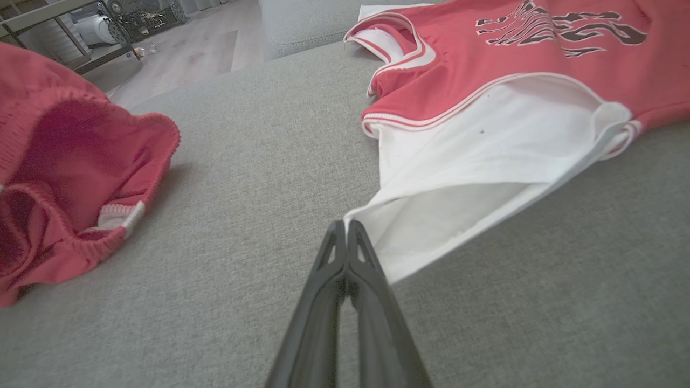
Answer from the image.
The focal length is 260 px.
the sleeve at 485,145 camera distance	131 mm
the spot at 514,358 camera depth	106 mm
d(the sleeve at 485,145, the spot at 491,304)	76 mm
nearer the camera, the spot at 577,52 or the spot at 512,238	the spot at 512,238
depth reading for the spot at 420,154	135 mm
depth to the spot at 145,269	152 mm
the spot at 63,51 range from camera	2148 mm
